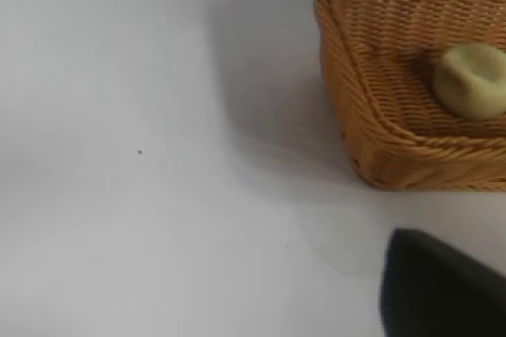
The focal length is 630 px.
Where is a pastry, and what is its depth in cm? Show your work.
Position in the image: (477, 79)
Endpoints: (477, 43), (477, 120)
Apparent span = 120 - 43 = 77 px
Physical span ~ 6.2 cm
Depth = focal length * physical span / apparent span = 630 * 6.2 / 77 = 50.7 cm
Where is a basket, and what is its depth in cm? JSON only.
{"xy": [407, 143], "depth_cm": 36.9}
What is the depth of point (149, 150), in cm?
45.3
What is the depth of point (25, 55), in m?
0.509
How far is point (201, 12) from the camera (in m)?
0.565
